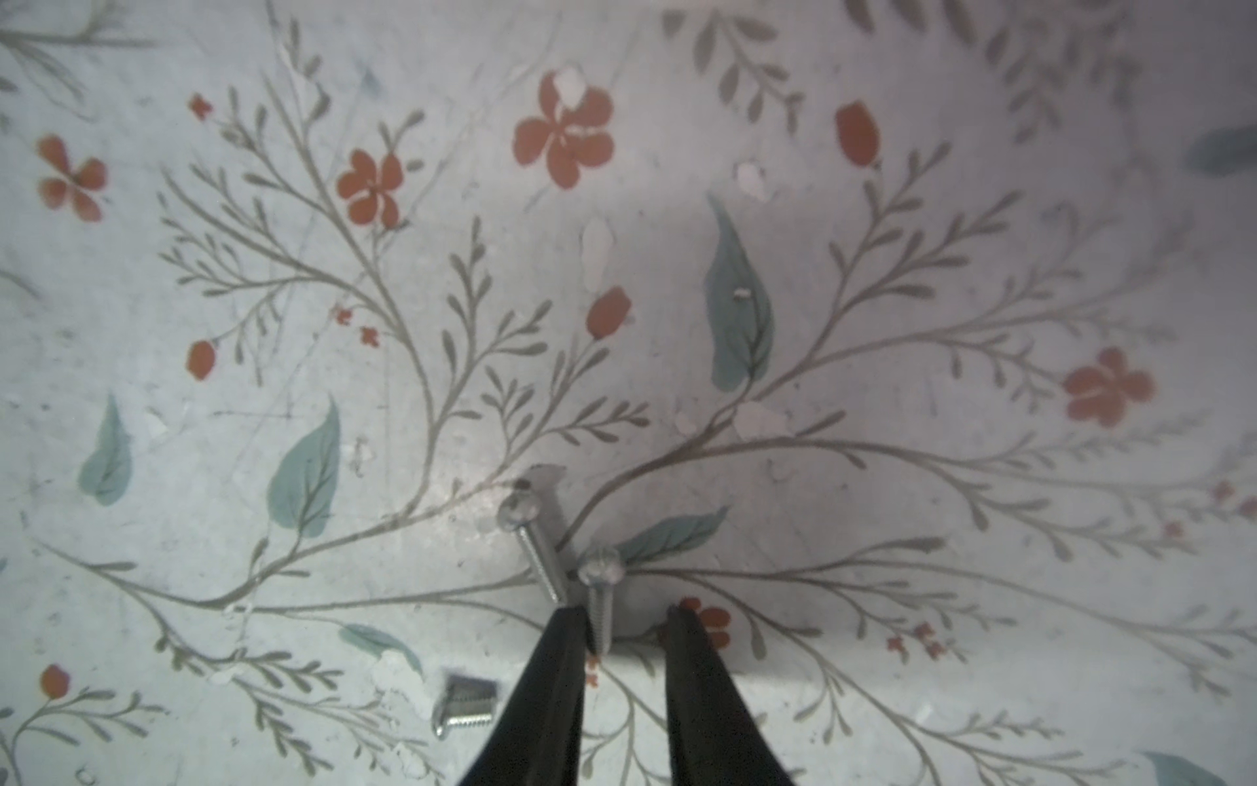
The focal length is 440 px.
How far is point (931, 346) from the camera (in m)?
0.080
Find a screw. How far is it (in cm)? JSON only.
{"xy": [521, 505], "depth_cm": 9.3}
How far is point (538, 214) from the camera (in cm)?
7.9
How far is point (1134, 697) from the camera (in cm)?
9.5
